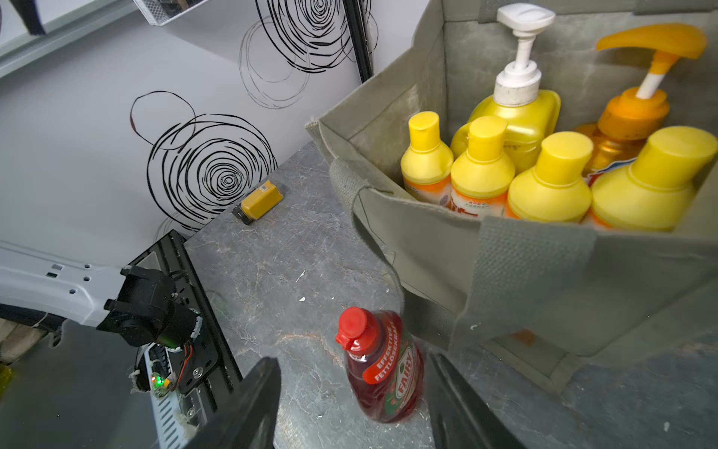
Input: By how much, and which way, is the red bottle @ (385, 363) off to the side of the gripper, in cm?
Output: right by 2.5 centimeters
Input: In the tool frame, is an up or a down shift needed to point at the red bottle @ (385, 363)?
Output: down
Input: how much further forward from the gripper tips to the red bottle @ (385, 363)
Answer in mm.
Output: 65 millimeters
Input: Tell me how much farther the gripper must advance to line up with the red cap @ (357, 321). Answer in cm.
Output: 6.5 centimeters
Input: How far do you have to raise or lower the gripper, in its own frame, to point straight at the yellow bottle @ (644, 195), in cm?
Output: up by 2.9 centimeters
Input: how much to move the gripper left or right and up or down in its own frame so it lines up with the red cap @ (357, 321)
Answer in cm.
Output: right by 0.3 centimeters and down by 4.7 centimeters
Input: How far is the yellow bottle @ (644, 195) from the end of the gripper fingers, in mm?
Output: 216 millimeters
